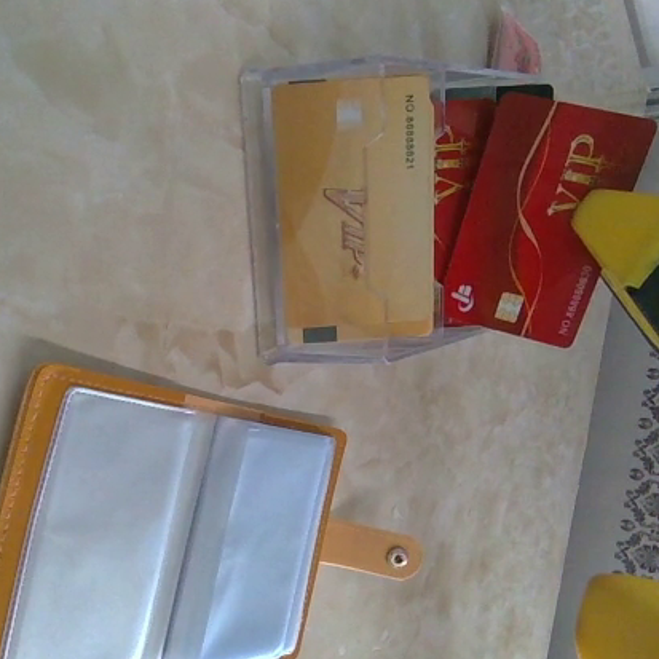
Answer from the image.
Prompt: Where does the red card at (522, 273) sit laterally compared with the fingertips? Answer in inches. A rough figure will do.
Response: 4 inches to the right.

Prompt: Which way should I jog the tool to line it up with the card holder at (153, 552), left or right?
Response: Left.

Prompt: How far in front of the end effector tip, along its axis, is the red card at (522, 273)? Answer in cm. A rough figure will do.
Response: 17 centimetres.

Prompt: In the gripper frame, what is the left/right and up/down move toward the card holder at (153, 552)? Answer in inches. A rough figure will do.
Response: 1 inch to the left; 3 inches down.

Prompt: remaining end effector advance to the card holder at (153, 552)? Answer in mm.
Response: 87 millimetres.

